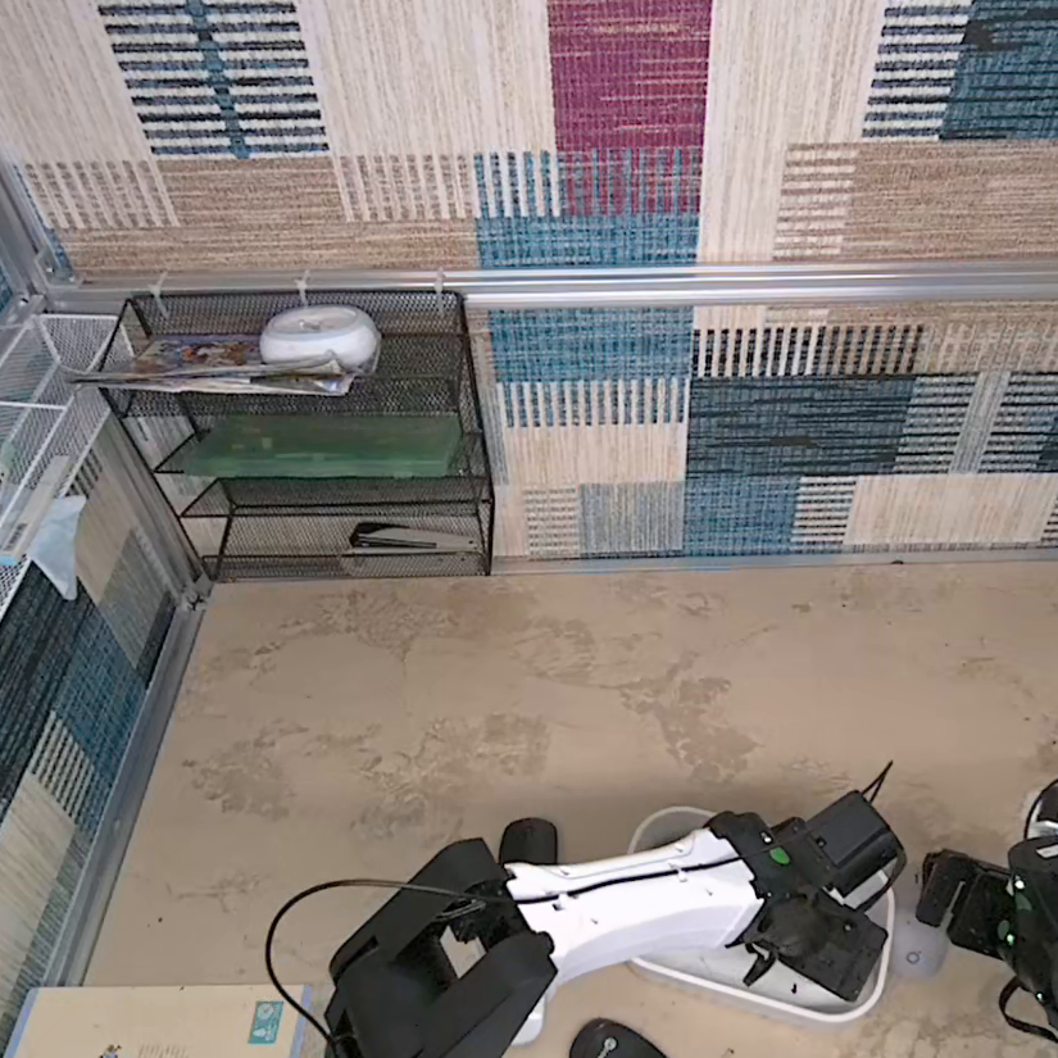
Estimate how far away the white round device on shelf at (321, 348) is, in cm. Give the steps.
Real size ≈ 10.8 cm
Opposite edges: (262, 348), (380, 348)
Apparent size = 380 - 262 = 118 px
Focal length ≈ 970 px
Depth = focal length · real size / apparent size = 970 · 10.8 / 118 = 88.8 cm
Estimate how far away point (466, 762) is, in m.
1.048
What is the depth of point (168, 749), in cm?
106.7
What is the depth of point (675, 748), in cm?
105.6
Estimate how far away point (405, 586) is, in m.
1.211
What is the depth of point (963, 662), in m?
1.131
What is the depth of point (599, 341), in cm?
103.2
